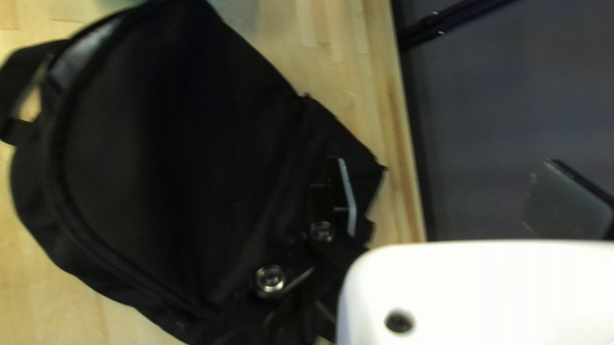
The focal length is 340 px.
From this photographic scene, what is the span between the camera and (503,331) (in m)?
0.062

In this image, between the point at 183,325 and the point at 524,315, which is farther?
the point at 183,325

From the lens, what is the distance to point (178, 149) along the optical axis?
34.2 centimetres

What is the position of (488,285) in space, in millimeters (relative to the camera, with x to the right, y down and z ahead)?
(39, 25, 70)

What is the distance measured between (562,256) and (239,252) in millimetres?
332

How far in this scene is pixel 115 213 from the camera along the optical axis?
0.287 m

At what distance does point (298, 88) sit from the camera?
0.502 m

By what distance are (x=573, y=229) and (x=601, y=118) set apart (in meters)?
0.557

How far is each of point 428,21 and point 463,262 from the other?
2.538ft

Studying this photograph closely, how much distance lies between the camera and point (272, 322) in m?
0.089

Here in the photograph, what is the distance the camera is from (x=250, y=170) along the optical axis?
1.332 ft

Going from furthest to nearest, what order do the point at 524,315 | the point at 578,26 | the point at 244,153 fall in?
the point at 578,26
the point at 244,153
the point at 524,315

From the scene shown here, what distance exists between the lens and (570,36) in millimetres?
545

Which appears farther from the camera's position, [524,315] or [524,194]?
[524,194]

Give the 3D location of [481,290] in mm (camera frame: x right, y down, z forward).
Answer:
(37, 25, 69)

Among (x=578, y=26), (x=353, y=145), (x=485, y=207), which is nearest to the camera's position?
(x=353, y=145)

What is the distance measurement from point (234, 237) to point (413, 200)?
37.3 centimetres

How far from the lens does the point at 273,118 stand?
437mm

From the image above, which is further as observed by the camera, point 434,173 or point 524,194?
point 434,173

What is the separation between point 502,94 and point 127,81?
0.636m

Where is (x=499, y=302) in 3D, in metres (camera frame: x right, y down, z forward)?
(0.039, 0.027, 0.067)

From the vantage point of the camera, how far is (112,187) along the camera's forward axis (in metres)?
0.288

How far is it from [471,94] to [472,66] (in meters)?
0.055
